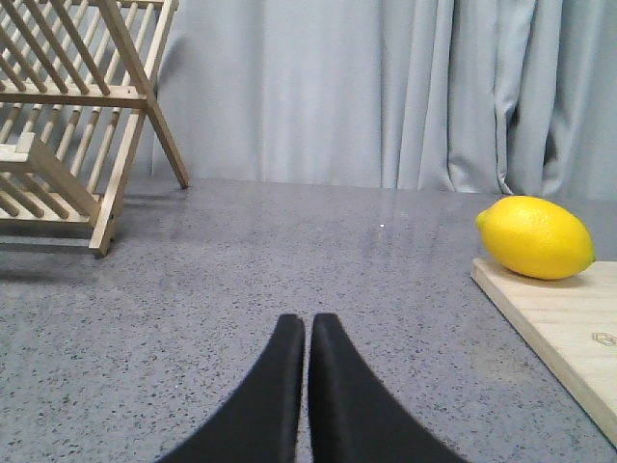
Input: Camera view: the small stamped logo near (603, 338) left or right of the gripper?
Output: Right
Input: In the approach direction, what's the distance between the fingertips and the small stamped logo near (603, 338)? No need to be exact.
Output: ~16 centimeters
